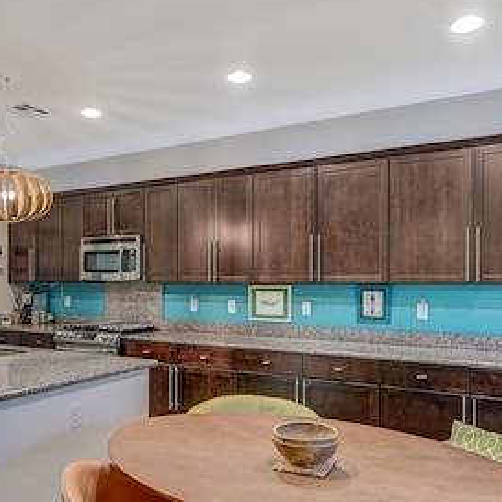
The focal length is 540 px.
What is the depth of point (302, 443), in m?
1.710
